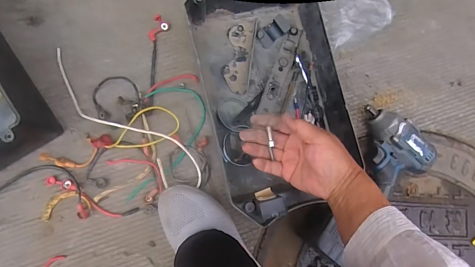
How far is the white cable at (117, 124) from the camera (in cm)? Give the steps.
Endpoints: (58, 66), (202, 180)
True span ≈ 31.0 cm
Span in pixels = sqrt((202 - 58)^2 + (180 - 66)^2) = 184 px
Focal length ≈ 310 px
Distance from the camera = focal length * true span / span in pixels = 310 * 31.0 / 184 = 52.2 cm
